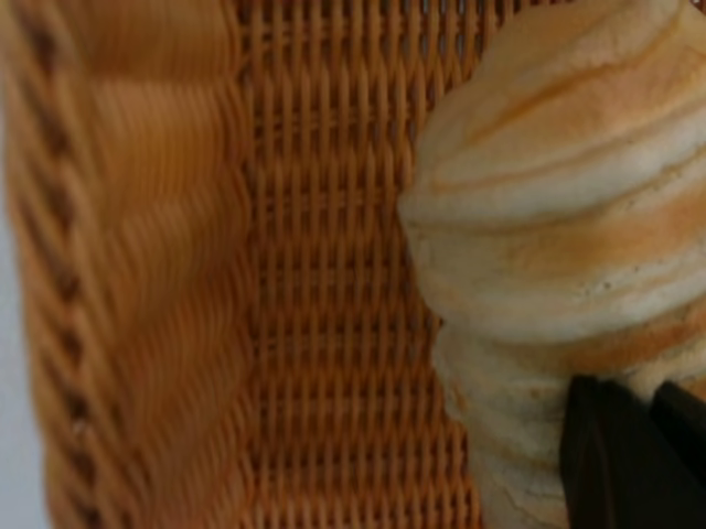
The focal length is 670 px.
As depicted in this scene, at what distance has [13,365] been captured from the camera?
0.736 ft

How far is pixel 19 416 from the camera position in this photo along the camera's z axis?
0.230 metres

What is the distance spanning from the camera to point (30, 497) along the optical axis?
0.786 ft

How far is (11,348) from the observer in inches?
8.75

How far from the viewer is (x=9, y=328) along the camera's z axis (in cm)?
22.0

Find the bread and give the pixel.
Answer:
[553,198]
